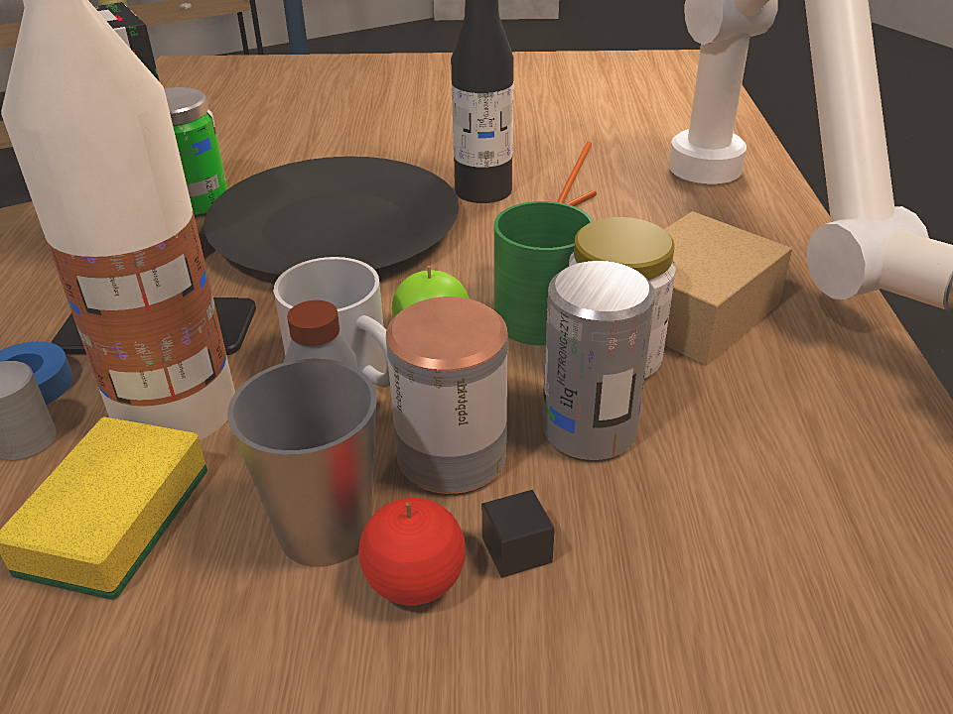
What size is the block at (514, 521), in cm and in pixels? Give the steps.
Physical size ≈ 4.4 cm
Edge pixels: (507, 496), (529, 568)
Size in the image = √((529 − 507)² + (568 − 496)²) = 75 px
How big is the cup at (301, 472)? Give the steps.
Physical size ≈ 12.1 cm
Edge pixels: (301, 359), (301, 563)
Size in the image = 563 − 359 = 204 px
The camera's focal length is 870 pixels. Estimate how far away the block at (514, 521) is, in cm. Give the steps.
Distance from the camera = focal length × physical size / size in the image = 870 × 4.4 / 75 = 51.0 cm
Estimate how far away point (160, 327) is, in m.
0.550
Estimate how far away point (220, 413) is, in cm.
61.9
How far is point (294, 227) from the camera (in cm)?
84.7
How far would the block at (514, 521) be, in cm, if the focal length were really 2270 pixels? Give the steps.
Distance from the camera = focal length × physical size / size in the image = 2270 × 4.4 / 75 = 133.2 cm
